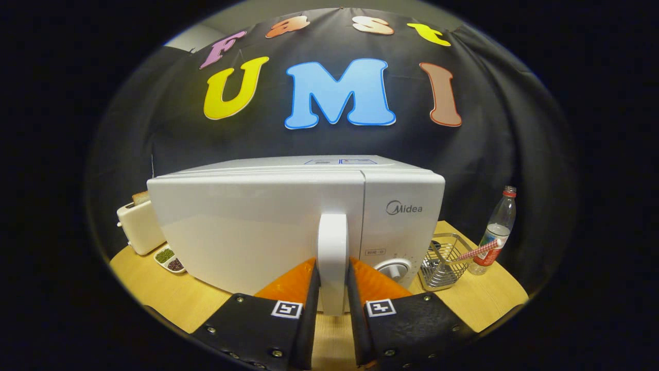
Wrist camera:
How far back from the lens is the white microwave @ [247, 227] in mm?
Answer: about 128 millimetres
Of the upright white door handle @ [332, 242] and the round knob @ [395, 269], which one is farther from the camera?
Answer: the round knob
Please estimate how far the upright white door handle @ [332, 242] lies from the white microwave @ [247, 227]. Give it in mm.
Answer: about 76 millimetres
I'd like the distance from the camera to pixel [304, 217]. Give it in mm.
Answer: about 123 millimetres
